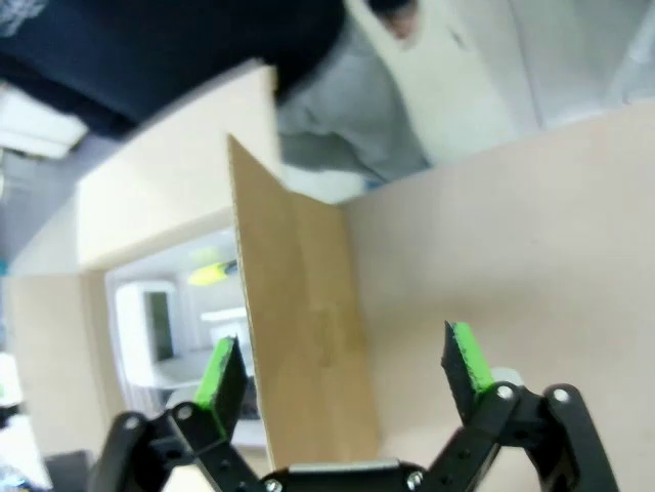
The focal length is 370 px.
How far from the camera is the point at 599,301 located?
0.790 ft

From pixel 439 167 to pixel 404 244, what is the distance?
0.077 metres

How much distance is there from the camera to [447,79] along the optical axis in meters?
1.029

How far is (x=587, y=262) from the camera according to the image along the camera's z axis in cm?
24.8

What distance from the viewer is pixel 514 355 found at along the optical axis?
27.6 centimetres

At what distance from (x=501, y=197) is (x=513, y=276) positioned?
0.067 metres

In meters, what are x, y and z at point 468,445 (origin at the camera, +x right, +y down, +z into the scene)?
(0.034, 0.044, 0.075)

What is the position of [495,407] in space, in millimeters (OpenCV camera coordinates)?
(46, 40, 86)

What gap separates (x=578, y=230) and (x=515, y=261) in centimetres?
6.2

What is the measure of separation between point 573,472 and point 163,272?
19.91 inches

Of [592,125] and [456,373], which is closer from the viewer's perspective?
[456,373]

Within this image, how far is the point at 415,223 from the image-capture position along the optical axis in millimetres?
331

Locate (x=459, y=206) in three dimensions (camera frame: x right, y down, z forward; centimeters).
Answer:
(12.0, -4.4, 31.0)

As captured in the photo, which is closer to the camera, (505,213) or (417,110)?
(505,213)

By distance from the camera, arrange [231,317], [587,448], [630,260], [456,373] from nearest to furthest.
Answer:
[587,448] < [456,373] < [630,260] < [231,317]

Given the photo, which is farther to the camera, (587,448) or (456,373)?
(456,373)

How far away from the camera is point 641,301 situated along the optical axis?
21.9cm

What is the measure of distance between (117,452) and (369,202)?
1.029ft

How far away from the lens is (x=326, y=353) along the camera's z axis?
0.287 meters

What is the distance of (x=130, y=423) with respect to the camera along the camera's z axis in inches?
3.53

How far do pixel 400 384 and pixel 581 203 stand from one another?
0.227 metres

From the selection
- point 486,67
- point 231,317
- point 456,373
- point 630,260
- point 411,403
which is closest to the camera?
point 456,373

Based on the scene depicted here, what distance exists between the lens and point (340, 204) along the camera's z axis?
37.2cm
